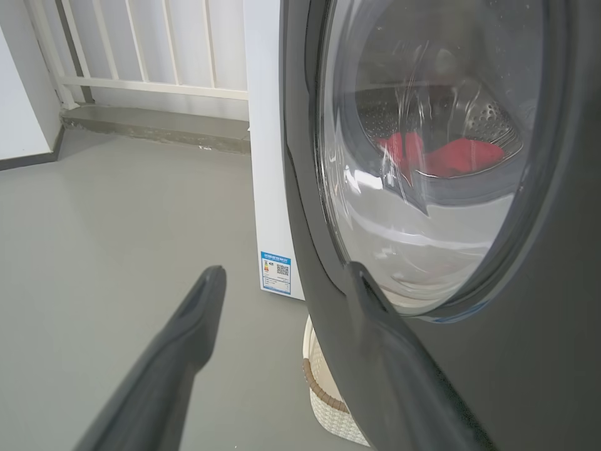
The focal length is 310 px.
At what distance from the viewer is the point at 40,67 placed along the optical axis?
3.749 ft

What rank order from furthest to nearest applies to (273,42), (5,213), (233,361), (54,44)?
(54,44)
(5,213)
(233,361)
(273,42)

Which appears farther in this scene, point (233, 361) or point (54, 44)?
point (54, 44)

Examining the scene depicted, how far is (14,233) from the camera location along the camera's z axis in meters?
0.82

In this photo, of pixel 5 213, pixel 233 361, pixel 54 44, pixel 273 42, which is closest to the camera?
pixel 273 42

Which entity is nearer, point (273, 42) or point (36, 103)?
point (273, 42)

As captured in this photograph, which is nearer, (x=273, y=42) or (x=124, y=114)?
(x=273, y=42)

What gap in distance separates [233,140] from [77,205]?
580 millimetres

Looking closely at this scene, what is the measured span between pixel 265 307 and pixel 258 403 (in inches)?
7.59

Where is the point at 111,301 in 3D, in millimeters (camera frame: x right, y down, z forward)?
(-405, 164, 644)

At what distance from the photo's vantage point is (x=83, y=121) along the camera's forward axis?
1.31 metres

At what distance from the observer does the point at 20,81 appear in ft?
3.31

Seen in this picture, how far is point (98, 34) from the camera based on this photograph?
3.696 feet

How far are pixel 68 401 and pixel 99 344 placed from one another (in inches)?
4.14

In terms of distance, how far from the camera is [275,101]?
0.41 meters

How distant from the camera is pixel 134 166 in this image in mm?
1130

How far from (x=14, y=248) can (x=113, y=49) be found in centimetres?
85.6

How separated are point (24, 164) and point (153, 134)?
49.8 centimetres

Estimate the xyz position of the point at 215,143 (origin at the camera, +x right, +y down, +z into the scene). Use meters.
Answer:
(-0.347, -0.333, 1.238)

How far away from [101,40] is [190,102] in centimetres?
39.9

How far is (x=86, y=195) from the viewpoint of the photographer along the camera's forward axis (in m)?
0.99

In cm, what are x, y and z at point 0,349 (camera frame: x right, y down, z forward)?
(-55.9, 23.3, 53.7)

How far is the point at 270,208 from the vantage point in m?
0.53
